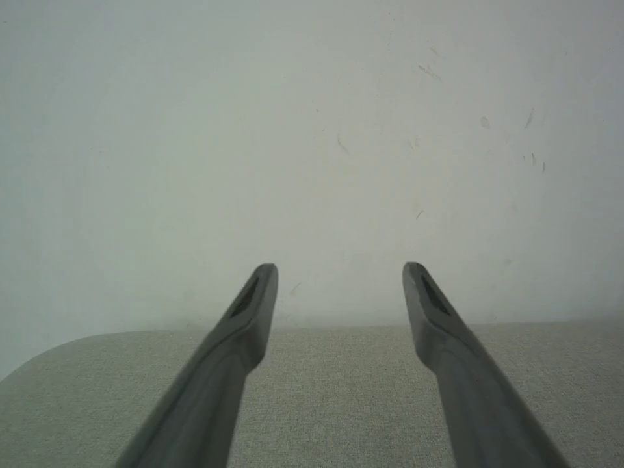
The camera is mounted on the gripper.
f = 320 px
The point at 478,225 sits 18.7 inches from the camera.
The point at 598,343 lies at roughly 11.1 inches from the camera.
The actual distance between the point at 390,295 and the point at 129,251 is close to 16.6 inches.
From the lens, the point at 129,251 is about 20.9 inches away.
